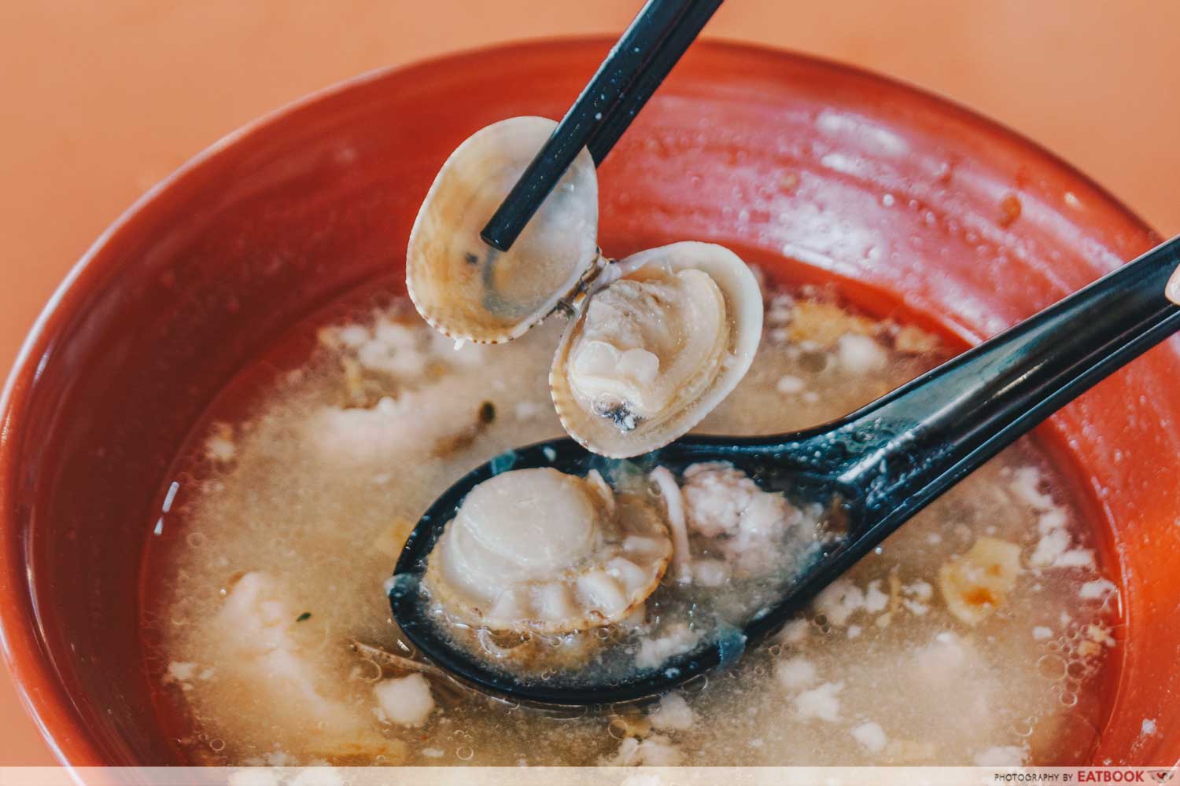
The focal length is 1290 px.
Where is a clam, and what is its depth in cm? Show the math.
Position in the image: (611, 309)
Edges: (431, 189), (724, 394)
Size in the image = sqrt((724 - 431)^2 + (394 - 189)^2) = 358 px
True size: about 5.3 cm
Distance from the camera = focal length * true size / size in the image = 1290 * 5.3 / 358 = 19.1 cm
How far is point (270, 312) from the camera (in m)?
0.216
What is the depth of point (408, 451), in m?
0.209
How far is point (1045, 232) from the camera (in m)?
0.209
